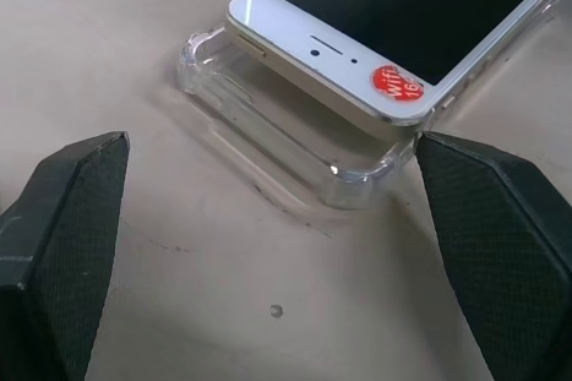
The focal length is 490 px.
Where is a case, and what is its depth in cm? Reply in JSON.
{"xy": [319, 167], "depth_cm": 10.8}
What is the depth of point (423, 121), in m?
0.101
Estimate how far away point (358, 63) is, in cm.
10.8
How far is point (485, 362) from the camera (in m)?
0.076
